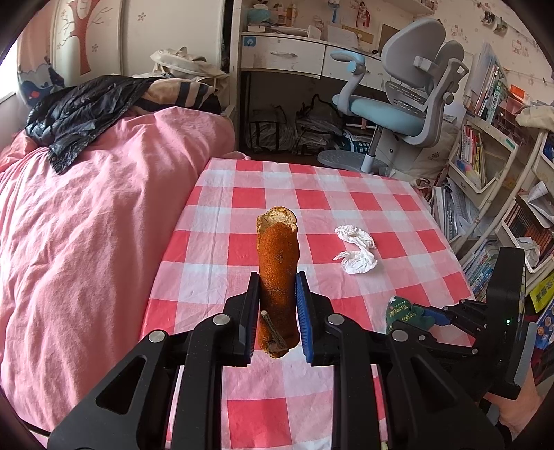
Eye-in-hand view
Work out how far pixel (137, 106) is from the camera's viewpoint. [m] ~0.437 m.
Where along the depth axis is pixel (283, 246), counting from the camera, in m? ~0.118 m.
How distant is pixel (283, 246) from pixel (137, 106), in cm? ~61.2 cm.
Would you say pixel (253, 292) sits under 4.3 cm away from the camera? No.
